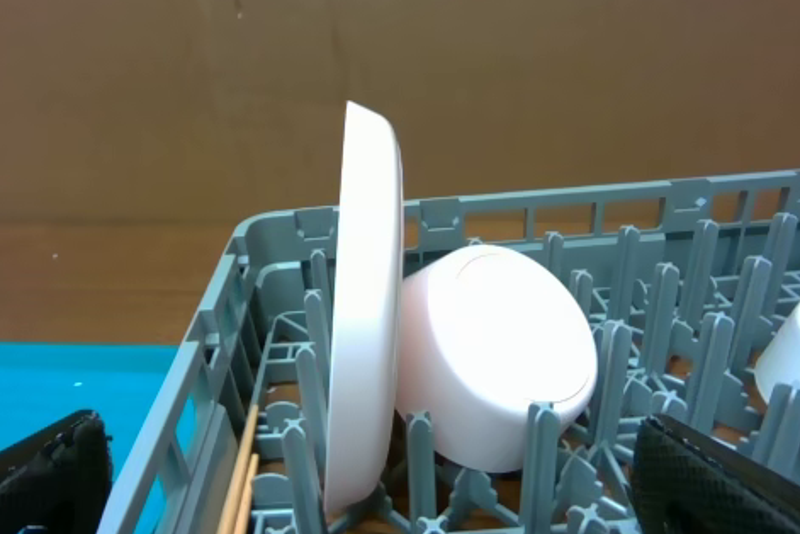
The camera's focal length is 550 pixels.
Between the grey plastic dish rack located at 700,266 and the round white plate located at 371,210, my fingertips are closest to the round white plate.
